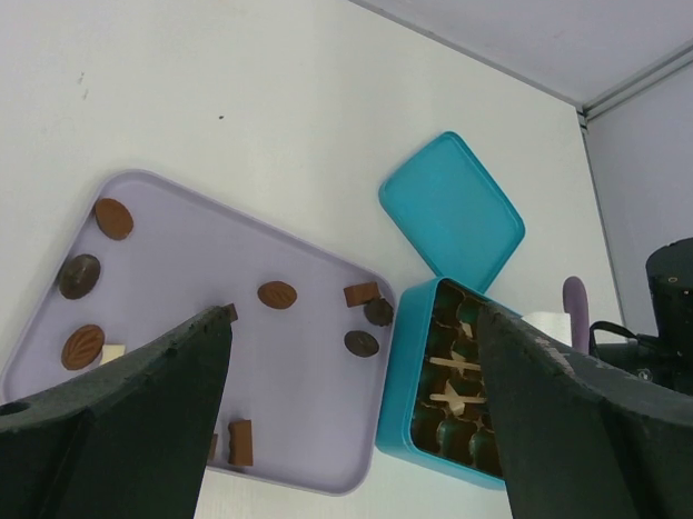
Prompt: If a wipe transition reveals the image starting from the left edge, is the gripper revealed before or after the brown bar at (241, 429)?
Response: After.

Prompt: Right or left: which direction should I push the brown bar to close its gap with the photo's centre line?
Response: Right.

